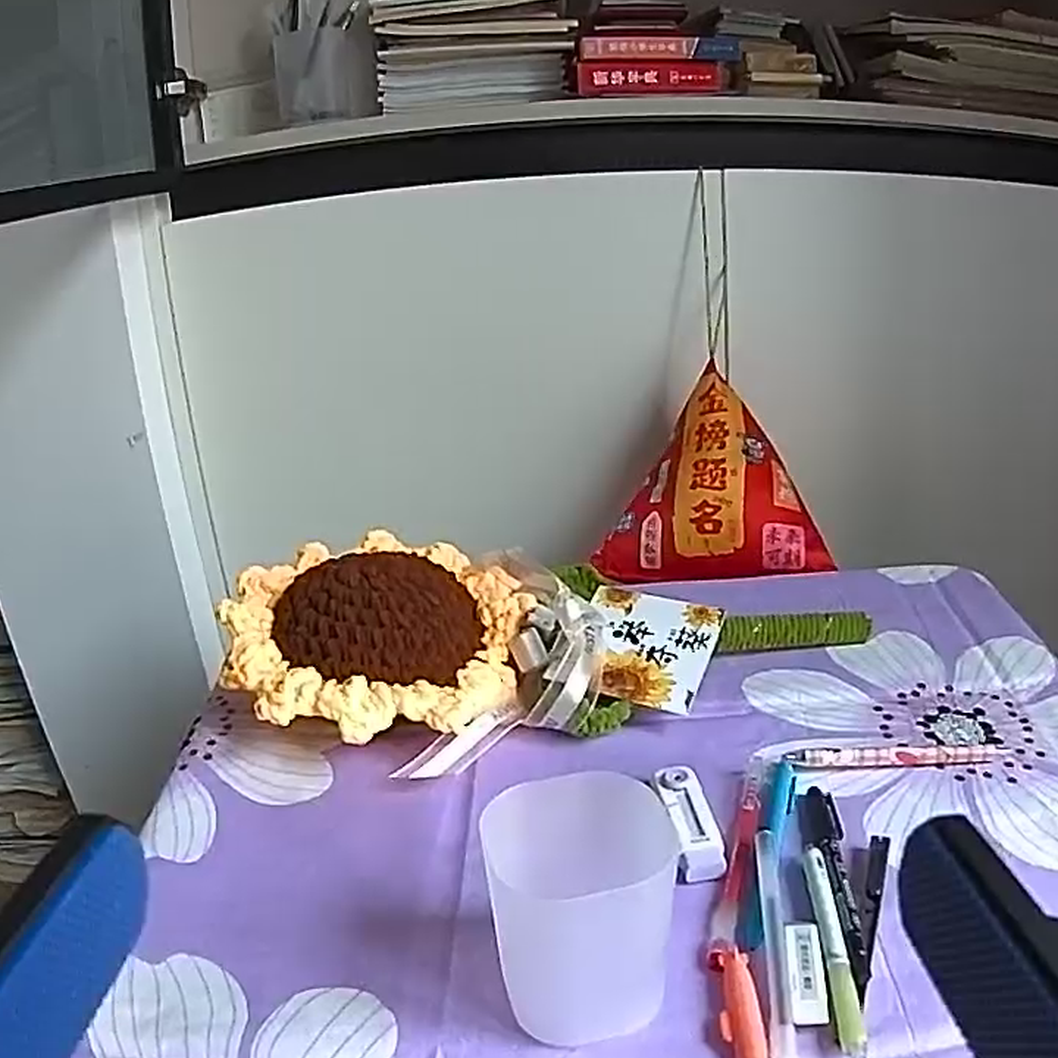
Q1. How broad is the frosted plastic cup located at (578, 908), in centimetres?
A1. approximately 6.7 cm

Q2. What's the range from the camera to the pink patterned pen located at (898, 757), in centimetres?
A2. approximately 47.9 cm

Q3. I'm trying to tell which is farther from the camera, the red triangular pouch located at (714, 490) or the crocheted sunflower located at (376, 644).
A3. the red triangular pouch

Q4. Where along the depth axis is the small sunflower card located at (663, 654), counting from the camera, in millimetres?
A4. approximately 559 mm

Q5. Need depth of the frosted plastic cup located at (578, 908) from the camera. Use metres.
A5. approximately 0.297 m

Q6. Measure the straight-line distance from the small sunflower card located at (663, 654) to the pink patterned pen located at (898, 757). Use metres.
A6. approximately 0.160 m

